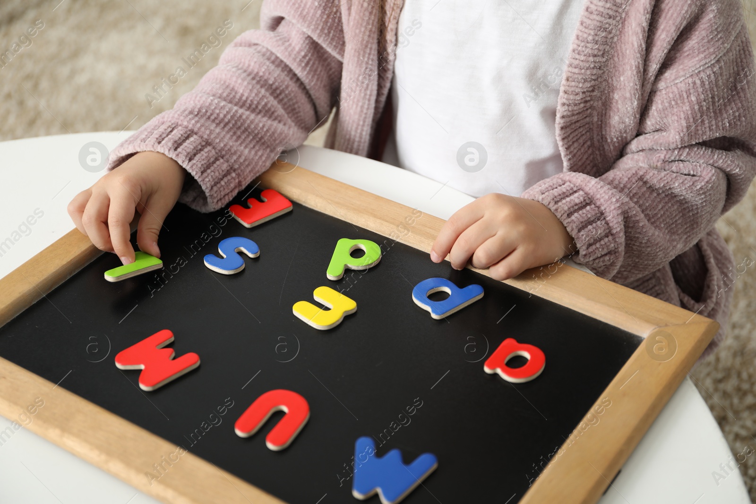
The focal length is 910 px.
### how far away is the magnetic letter at <156, 360> from the camera in this shot
(in inches)
18.6

### how long is the thing, the magnetic letter at <156, 360>
(in inches)
1.7

